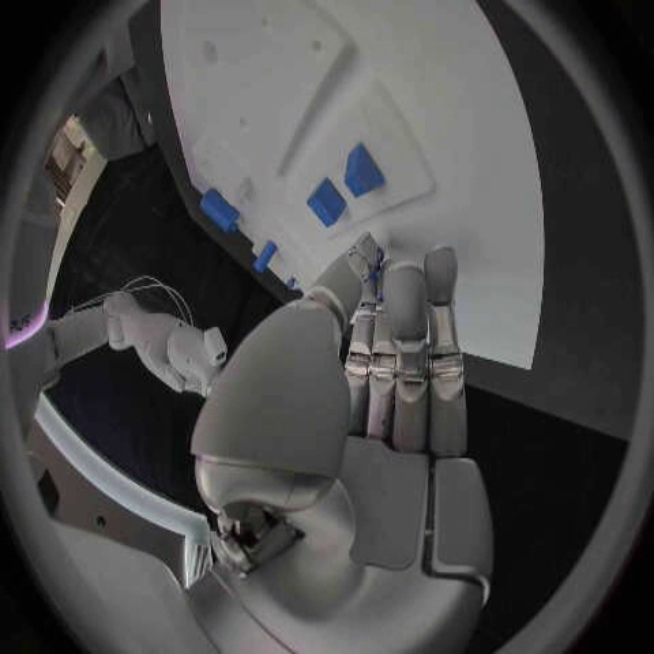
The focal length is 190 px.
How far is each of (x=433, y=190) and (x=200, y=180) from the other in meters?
0.334

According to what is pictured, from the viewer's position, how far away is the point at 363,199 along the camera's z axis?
0.106 metres

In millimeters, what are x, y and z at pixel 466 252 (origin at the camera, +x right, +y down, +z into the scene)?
(89, -39, 97)

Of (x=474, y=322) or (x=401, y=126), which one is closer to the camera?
(x=401, y=126)

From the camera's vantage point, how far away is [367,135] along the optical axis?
72 mm

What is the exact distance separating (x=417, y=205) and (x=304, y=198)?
3.67 inches

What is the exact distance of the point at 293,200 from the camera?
0.157 m

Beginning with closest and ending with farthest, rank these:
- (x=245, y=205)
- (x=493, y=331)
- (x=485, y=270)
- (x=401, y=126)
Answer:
(x=401, y=126) < (x=485, y=270) < (x=493, y=331) < (x=245, y=205)

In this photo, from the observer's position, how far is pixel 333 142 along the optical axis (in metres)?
0.085

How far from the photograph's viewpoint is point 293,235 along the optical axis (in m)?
0.212

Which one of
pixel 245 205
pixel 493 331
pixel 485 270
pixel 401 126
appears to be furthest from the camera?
pixel 245 205

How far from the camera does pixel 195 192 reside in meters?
0.333

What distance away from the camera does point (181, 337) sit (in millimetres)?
268

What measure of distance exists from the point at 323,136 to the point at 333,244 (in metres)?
0.100

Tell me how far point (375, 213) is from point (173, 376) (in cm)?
36.4

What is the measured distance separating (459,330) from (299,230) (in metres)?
0.194

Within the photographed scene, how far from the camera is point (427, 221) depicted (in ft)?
0.328

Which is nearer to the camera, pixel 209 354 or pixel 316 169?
pixel 316 169

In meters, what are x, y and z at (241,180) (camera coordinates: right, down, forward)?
(-0.090, -0.121, 0.156)

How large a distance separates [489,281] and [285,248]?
22.6cm

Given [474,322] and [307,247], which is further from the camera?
[307,247]

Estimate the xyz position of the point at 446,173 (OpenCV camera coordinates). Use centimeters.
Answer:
(5.8, -6.2, 7.0)

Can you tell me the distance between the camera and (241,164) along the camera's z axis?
14.4 centimetres
